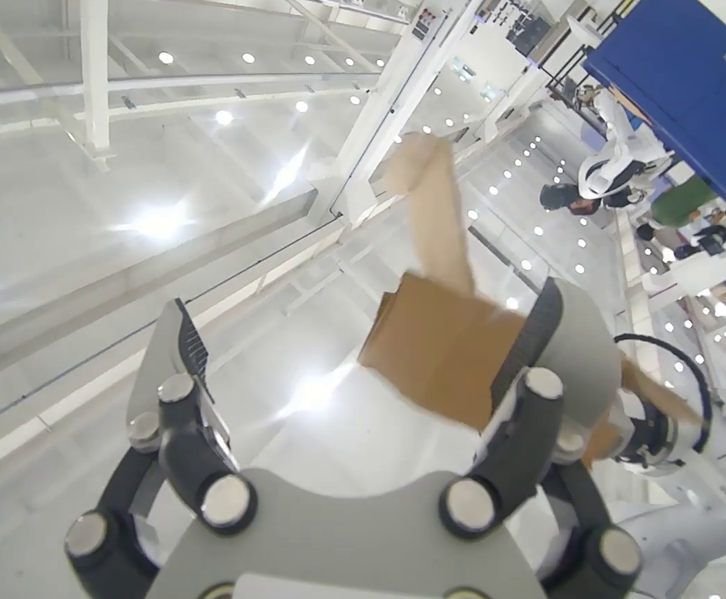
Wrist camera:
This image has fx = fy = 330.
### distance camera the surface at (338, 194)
552.7 centimeters.

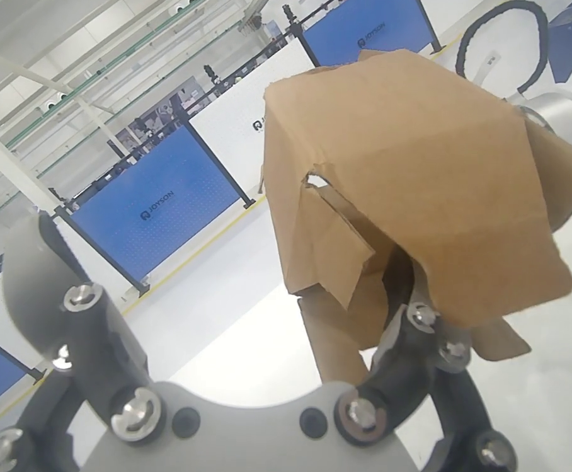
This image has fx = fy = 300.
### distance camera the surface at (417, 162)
9.1 centimeters.

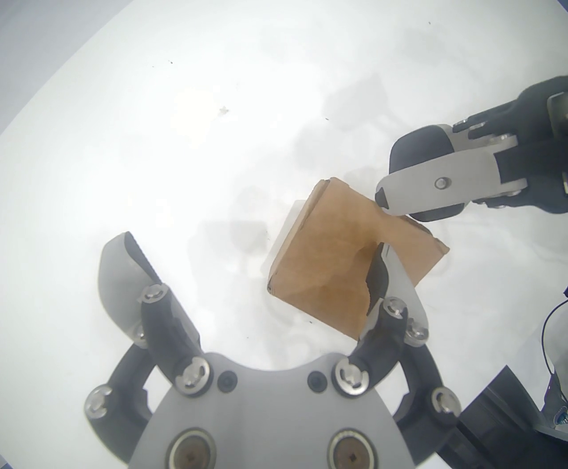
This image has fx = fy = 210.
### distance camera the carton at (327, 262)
12.9 centimeters.

